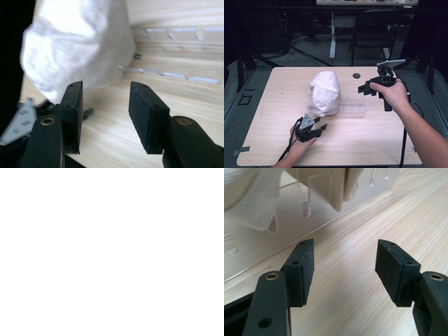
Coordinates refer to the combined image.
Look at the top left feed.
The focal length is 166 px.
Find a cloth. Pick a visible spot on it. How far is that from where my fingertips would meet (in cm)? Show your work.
Where the fingertips would meet: pixel (105, 93), depth ≈ 11.2 cm
Cloth: pixel (76, 42), depth ≈ 23.4 cm
Ahead = object depth - fingertip depth = 23.4 - 11.2 = 12.2 cm
Right of the fingertips ≈ -3.2 cm
Down from the fingertips ≈ -6.6 cm
Straight-line distance = √(ahead² + right² + down²) = √(12.2² + (-3.2)² + (-6.6)²) = 14.2 cm
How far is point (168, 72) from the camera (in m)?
0.302
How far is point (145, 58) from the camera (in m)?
0.331
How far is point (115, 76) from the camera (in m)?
0.303
